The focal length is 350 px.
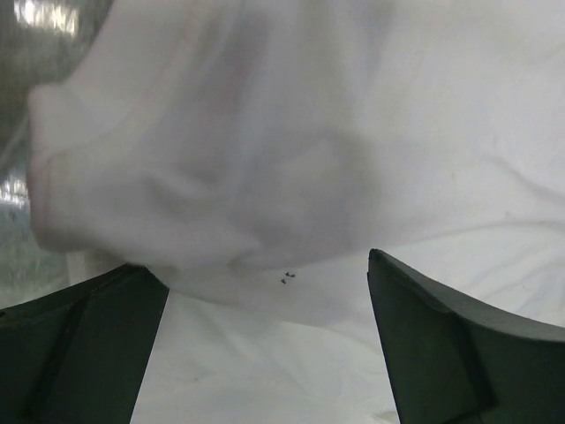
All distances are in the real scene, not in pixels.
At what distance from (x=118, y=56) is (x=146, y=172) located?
40 mm

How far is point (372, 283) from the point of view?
142 millimetres

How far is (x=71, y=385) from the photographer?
0.081 metres

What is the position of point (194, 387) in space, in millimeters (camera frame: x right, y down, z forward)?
(-48, 96, 189)

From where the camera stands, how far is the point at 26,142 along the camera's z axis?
0.376ft

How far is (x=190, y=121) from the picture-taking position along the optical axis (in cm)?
13.1

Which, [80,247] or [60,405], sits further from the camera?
[80,247]

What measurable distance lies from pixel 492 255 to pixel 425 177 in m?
0.095

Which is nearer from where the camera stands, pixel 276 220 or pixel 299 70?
pixel 299 70

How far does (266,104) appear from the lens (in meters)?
0.139

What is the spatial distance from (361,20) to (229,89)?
2.38 inches

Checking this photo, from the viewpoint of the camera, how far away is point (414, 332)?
0.315ft

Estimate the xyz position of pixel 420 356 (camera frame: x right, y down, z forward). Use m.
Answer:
(0.037, 0.038, 0.091)

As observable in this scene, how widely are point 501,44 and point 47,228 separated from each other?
21.5 centimetres

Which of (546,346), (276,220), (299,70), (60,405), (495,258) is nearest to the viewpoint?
(546,346)

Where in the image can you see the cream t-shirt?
(265, 150)

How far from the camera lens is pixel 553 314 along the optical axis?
30.2 centimetres

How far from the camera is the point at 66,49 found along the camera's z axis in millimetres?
109
